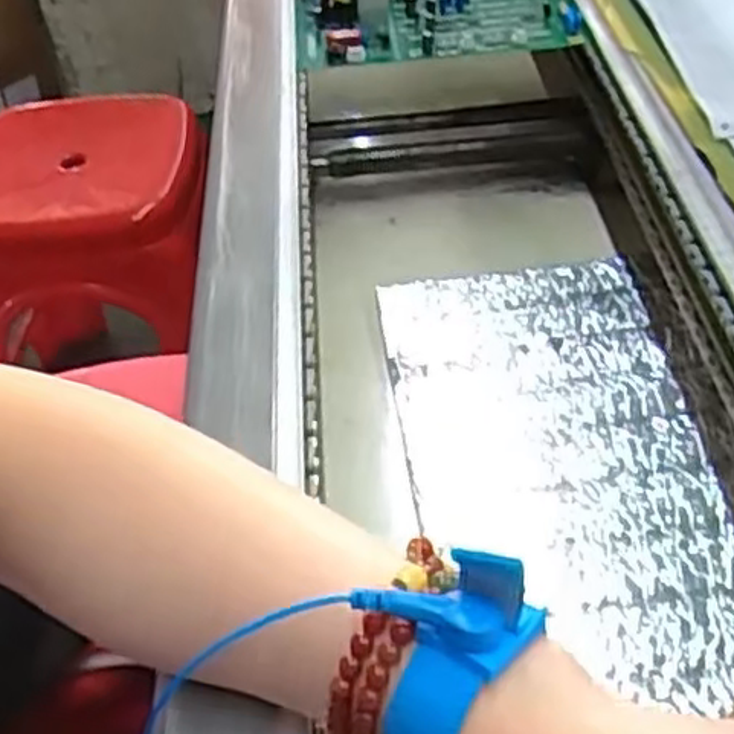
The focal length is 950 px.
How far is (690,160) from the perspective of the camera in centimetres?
46.4

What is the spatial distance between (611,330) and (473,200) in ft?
0.538

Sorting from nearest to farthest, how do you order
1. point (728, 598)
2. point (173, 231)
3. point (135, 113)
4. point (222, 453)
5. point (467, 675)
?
point (467, 675) → point (222, 453) → point (728, 598) → point (173, 231) → point (135, 113)

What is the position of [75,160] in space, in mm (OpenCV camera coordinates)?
(-336, -239, 1080)

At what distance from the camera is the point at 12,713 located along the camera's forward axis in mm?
640

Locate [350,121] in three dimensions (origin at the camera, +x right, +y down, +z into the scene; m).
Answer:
(-0.012, -0.176, 0.665)

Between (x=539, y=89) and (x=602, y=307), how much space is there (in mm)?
210

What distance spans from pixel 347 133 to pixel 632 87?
0.217m

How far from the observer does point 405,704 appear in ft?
0.789

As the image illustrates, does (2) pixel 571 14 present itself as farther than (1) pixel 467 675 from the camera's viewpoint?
Yes

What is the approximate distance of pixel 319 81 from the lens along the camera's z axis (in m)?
0.621

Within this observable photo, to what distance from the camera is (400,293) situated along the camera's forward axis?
569mm

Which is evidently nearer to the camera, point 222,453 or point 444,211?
point 222,453

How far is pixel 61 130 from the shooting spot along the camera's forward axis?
1123 mm

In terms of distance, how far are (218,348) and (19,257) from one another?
2.281 feet

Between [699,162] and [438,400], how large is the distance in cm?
18.4

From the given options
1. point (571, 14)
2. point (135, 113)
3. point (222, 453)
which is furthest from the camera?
point (135, 113)

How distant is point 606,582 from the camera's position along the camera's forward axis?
432 mm

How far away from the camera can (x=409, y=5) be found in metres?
0.633

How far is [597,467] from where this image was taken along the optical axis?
47.3 centimetres

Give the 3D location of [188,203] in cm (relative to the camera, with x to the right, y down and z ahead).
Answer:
(-19.0, -17.5, 100.0)

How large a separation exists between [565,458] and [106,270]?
679 mm

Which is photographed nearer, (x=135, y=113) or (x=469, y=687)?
(x=469, y=687)
